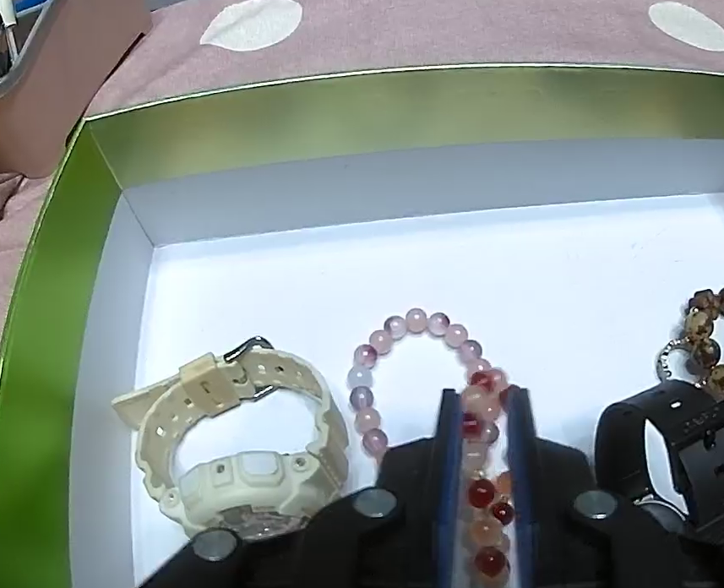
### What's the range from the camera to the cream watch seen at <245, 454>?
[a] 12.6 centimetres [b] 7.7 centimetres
a

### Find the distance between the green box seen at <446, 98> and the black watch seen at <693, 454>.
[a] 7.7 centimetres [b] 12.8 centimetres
b

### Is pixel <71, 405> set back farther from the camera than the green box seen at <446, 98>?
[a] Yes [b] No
b

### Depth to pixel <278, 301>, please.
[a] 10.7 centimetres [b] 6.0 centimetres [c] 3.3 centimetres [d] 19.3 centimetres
d

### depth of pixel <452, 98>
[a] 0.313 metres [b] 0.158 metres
b

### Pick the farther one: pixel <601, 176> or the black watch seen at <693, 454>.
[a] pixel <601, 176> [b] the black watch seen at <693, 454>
a

